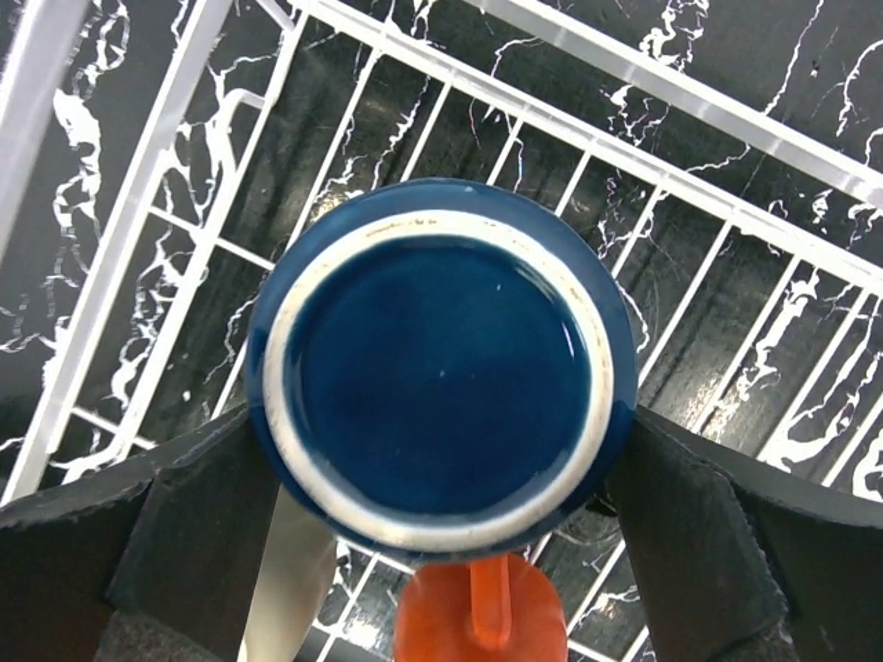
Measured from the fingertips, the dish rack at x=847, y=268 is 14 centimeters away.
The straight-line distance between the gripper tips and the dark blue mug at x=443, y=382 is 4 centimeters.
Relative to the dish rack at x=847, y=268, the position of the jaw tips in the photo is lower.
